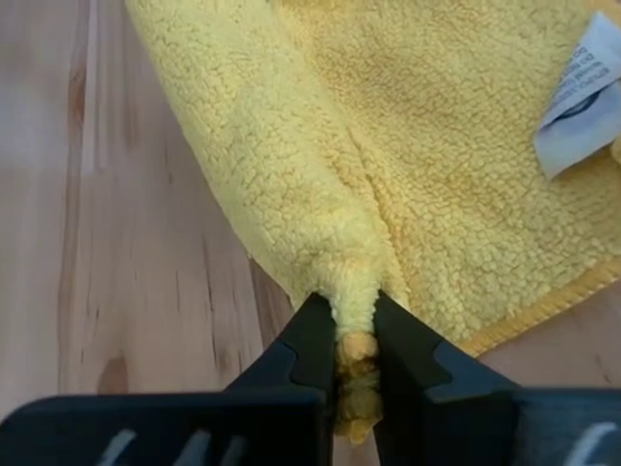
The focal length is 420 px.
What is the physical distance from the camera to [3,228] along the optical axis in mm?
176

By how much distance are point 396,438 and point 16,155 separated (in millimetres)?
200

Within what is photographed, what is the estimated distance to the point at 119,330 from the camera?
0.422ft

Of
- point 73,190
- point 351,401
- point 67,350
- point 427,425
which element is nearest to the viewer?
point 427,425

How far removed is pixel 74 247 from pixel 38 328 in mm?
31

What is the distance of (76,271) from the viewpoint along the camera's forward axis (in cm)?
14.6

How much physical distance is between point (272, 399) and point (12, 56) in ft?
0.868

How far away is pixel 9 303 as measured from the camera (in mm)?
158

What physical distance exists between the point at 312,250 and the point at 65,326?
0.095 meters

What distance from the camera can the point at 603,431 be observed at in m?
0.037

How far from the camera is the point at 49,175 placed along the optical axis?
171mm

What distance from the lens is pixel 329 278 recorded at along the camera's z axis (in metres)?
0.094

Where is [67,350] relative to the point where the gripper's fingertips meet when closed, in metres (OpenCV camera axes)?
(-0.089, 0.019, 0.027)

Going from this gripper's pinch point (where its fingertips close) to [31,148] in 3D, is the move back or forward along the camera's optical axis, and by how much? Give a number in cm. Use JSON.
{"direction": "forward", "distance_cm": 7.4}

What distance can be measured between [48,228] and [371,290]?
134 mm

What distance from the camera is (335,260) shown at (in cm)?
9.7

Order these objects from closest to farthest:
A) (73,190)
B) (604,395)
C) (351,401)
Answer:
(604,395) → (351,401) → (73,190)

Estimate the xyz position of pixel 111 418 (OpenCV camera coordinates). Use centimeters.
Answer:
(-1.7, 1.6, 3.6)

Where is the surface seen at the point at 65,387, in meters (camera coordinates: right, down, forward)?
(-0.077, 0.049, 0.131)

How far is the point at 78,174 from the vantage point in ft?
0.537

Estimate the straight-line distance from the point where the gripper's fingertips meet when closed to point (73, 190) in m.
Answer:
0.120

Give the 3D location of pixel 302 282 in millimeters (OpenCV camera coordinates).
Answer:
(-2, 12, 102)

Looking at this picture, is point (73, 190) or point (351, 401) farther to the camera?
point (73, 190)

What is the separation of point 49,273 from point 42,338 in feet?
0.077

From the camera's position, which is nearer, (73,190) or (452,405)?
(452,405)

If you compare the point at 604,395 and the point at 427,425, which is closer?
the point at 604,395
